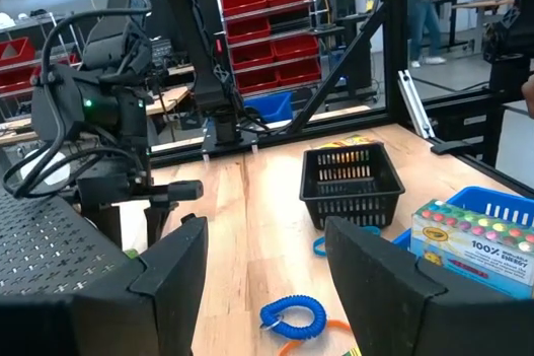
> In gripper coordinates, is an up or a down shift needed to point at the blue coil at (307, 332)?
down
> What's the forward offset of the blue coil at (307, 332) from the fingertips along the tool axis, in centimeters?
10.8
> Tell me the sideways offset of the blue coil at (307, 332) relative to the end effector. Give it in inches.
right by 1.8
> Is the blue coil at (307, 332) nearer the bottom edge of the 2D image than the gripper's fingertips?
yes
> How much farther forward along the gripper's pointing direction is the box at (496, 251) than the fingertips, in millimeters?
72
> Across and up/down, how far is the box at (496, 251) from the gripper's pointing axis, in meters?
right by 0.144, down by 0.053
